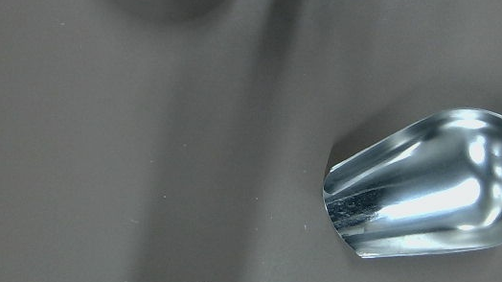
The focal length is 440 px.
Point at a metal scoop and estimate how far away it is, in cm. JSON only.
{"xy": [438, 185], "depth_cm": 32.5}
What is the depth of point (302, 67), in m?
0.359
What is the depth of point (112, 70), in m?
0.373
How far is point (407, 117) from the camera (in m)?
0.350
